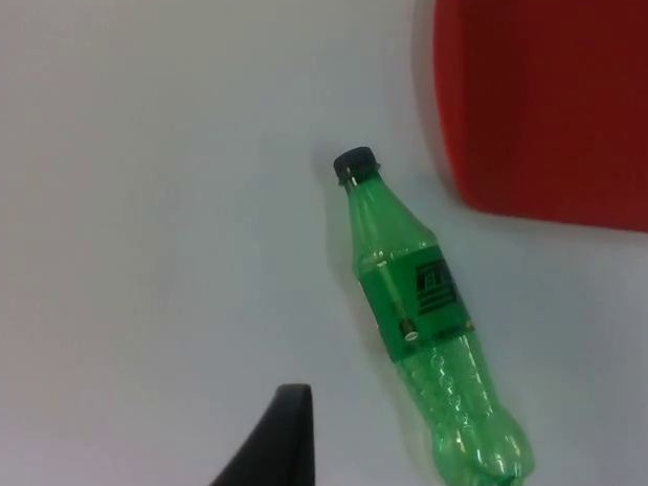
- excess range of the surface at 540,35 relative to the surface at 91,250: 14.0 centimetres
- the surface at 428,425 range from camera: 41.8 centimetres
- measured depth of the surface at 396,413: 43.8 centimetres
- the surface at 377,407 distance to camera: 43.6 centimetres
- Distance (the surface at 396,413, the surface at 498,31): 33.1 centimetres
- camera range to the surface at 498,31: 55.0 centimetres
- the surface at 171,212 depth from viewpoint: 44.1 centimetres
